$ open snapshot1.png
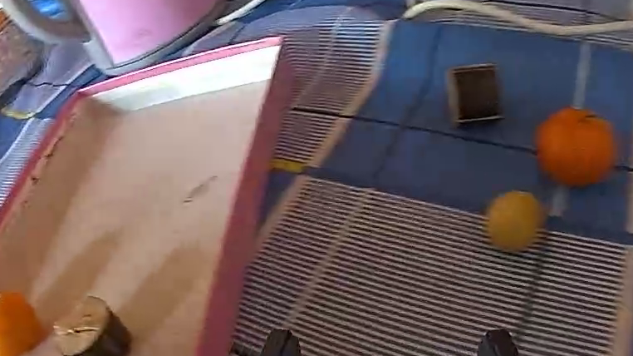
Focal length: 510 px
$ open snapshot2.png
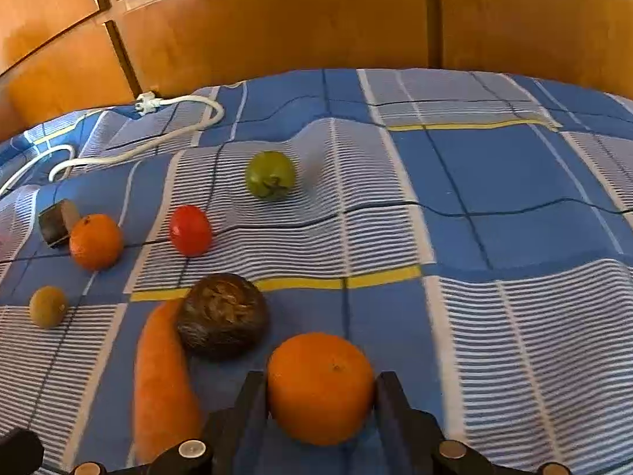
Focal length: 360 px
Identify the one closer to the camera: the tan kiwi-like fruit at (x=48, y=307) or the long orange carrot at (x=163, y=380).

The long orange carrot

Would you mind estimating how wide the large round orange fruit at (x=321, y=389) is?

3.4 cm

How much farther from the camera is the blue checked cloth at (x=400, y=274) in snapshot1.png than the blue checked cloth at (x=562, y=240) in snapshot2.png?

5.2 cm

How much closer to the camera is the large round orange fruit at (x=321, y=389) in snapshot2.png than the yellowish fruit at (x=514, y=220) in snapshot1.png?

11.0 cm

